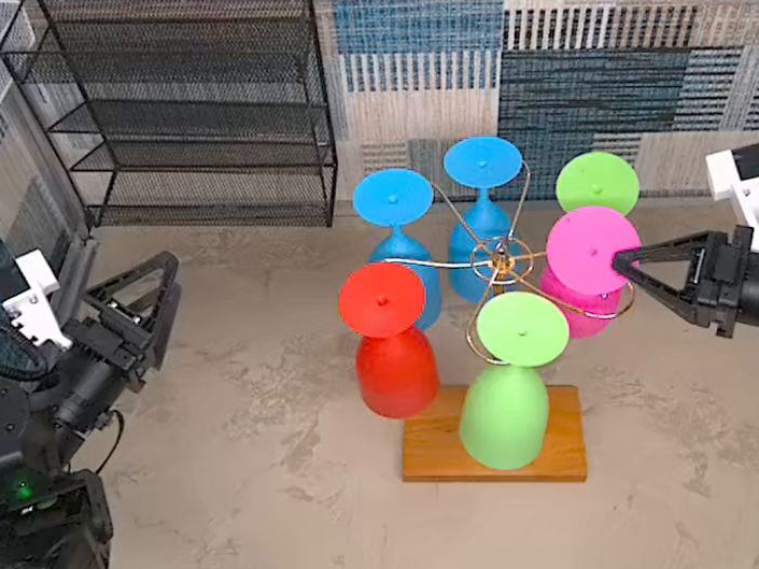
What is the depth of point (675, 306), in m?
0.63
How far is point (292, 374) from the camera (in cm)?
104.7
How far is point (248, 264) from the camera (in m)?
1.17
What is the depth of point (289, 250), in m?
1.19
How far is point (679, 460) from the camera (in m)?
0.96
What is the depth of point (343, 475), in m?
0.96
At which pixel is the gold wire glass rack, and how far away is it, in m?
(504, 258), 0.735 m
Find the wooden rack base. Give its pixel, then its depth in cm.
(429, 439), 96.9 cm
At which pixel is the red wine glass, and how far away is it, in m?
(383, 303), 0.702 m
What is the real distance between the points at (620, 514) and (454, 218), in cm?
40.5
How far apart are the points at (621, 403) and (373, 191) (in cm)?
44.2
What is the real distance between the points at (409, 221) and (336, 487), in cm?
36.9
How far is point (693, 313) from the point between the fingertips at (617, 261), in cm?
7.9
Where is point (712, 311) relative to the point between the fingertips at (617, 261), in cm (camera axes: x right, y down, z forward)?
5.5, 3.8, -6.8
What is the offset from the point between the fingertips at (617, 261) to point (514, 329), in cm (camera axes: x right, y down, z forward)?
-8.5, 5.5, -0.2
